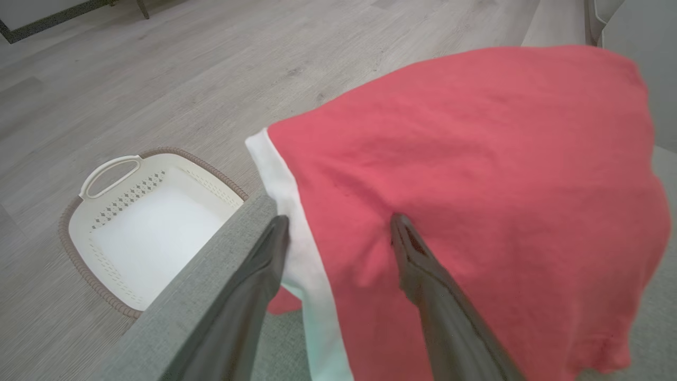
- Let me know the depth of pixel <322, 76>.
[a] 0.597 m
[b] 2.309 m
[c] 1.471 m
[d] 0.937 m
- d
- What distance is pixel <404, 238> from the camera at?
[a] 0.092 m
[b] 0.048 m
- a
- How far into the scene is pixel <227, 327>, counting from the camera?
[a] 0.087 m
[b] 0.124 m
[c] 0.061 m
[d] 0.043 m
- c
